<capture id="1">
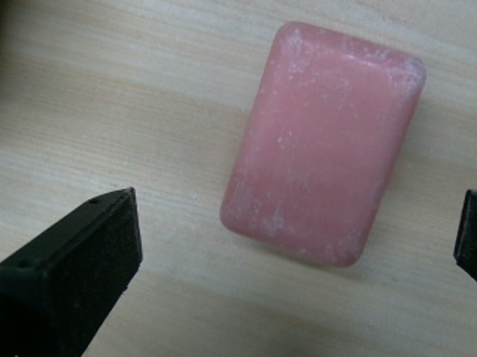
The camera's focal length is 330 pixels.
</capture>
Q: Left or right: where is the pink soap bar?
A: Right.
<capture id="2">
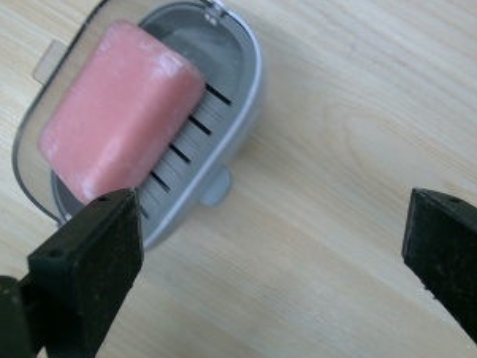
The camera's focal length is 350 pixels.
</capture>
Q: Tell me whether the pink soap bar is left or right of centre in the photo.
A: Left.
